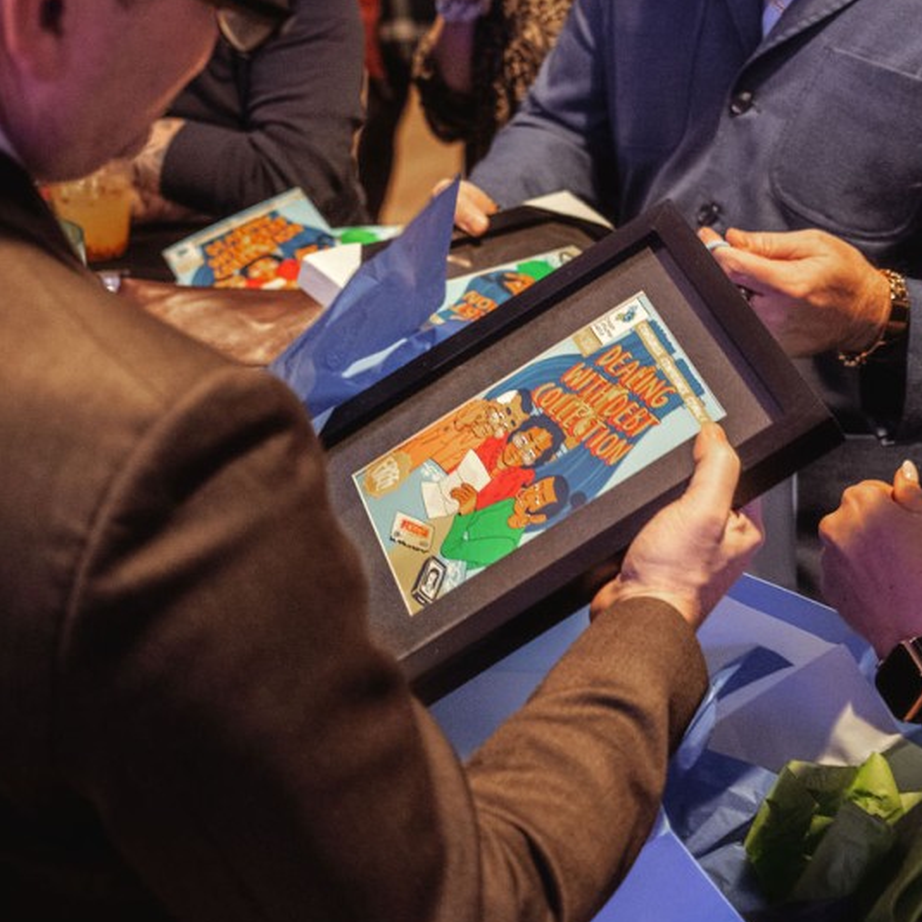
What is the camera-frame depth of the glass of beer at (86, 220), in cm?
222.1
